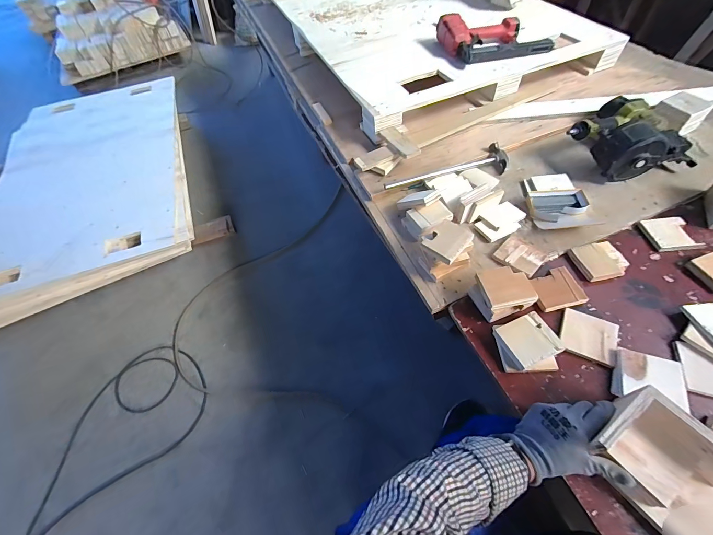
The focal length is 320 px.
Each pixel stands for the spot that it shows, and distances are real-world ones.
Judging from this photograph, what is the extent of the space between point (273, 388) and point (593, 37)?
158.8 cm

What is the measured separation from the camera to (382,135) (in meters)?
0.889

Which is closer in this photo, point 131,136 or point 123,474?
point 123,474

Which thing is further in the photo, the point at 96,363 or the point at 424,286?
the point at 96,363

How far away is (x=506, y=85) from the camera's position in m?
0.935

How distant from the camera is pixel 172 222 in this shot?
1385mm

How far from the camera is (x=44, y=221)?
1413 mm

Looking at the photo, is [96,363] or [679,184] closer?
[679,184]

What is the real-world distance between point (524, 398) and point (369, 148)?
78.4 centimetres

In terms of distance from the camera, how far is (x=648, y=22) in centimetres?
159.3

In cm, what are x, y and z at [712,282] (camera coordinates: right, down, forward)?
(71.2, 3.0, 63.3)

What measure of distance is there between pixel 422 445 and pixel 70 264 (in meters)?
1.552

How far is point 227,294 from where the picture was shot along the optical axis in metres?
1.428

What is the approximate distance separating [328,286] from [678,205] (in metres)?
1.328

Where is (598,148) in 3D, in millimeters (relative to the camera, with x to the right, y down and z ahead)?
(594, -292, 777)

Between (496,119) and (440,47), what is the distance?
33.8 cm

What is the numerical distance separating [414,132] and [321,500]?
1170 millimetres

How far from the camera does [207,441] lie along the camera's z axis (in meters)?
1.115

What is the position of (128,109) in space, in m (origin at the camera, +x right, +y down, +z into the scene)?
(-1.306, -0.904, 1.818)

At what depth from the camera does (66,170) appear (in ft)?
5.170

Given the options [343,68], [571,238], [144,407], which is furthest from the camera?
[144,407]

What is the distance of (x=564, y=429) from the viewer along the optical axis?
0.457m

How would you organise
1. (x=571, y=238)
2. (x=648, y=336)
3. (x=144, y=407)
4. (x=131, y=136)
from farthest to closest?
(x=131, y=136)
(x=144, y=407)
(x=571, y=238)
(x=648, y=336)
